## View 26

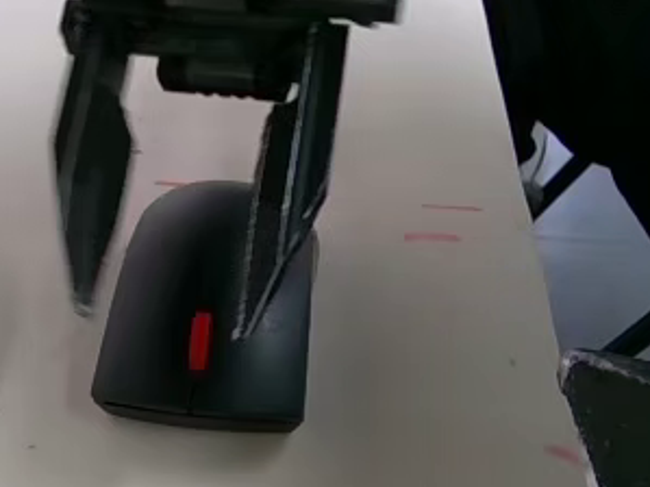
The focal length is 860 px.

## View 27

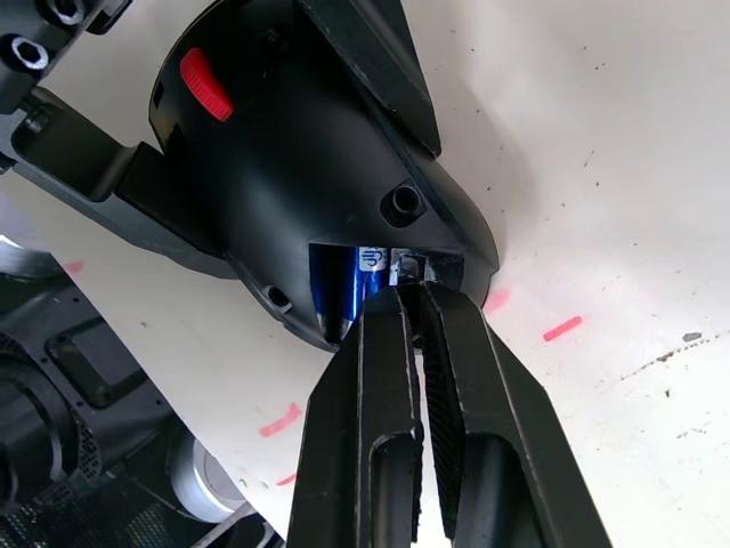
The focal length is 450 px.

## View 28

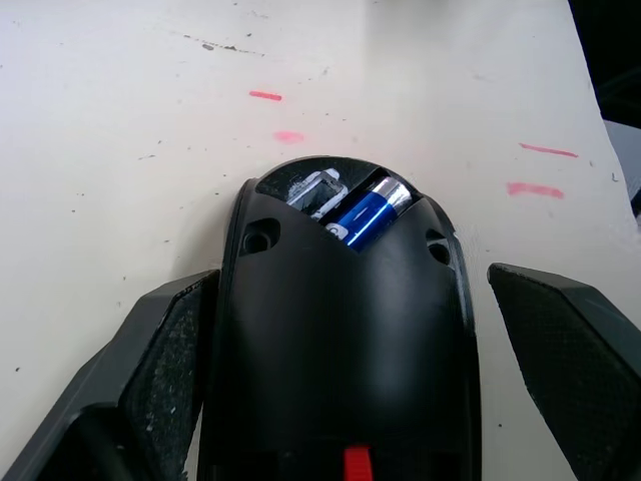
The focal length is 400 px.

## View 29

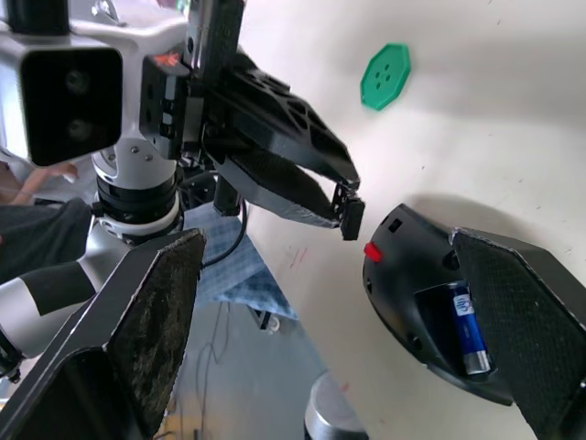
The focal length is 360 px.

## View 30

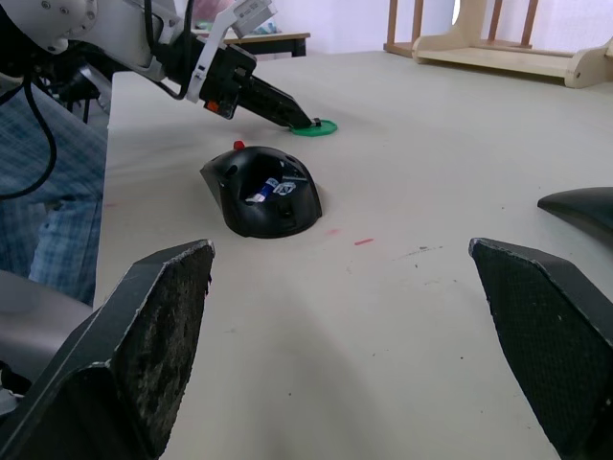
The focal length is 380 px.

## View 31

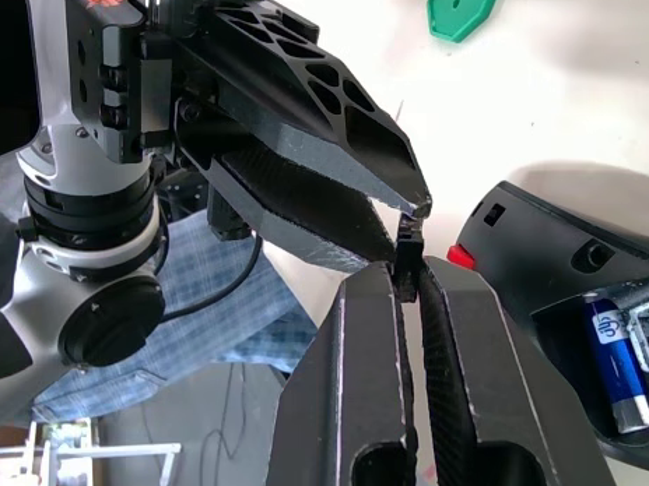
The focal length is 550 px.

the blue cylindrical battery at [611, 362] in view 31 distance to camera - 144 millimetres.
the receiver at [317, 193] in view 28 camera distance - 100 millimetres.
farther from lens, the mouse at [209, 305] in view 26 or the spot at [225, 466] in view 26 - The mouse at [209, 305] in view 26.
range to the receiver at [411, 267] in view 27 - 114 millimetres.
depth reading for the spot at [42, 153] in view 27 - 97 millimetres.
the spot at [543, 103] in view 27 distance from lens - 114 millimetres.
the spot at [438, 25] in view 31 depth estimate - 250 millimetres.
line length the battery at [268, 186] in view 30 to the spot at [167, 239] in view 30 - 73 millimetres.
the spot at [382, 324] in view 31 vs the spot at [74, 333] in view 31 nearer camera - The spot at [382, 324] in view 31.
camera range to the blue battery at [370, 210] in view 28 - 98 millimetres.
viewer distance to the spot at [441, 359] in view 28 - 82 millimetres.
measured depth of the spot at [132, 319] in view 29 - 61 millimetres.
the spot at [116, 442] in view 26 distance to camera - 222 millimetres.
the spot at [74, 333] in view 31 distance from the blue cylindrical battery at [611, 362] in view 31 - 263 millimetres.
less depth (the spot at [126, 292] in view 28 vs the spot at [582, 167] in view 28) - The spot at [126, 292] in view 28.
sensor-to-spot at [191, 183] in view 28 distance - 117 millimetres.
